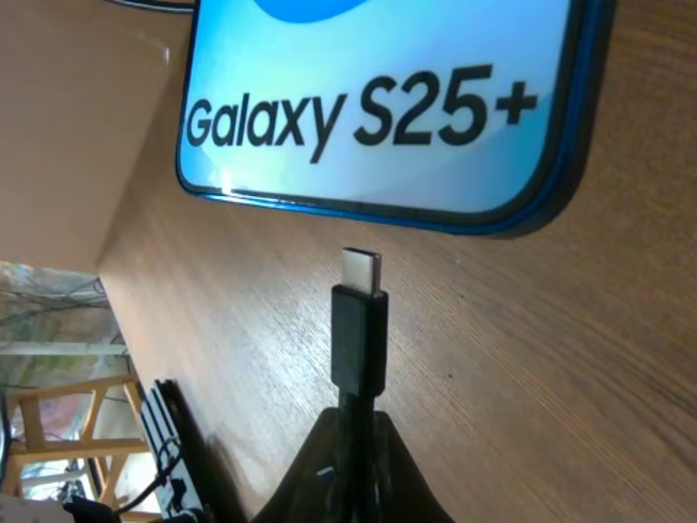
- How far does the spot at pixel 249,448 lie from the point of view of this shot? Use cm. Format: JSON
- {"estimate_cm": 46.0}
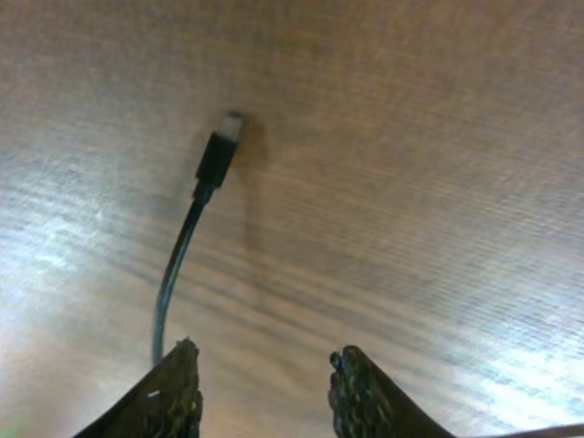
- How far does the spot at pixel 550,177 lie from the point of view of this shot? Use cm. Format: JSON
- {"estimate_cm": 12.2}
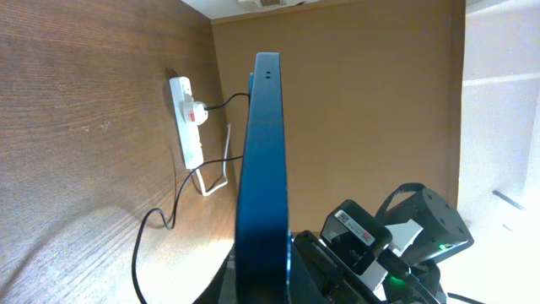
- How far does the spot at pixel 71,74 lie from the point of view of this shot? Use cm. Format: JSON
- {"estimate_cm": 33.2}
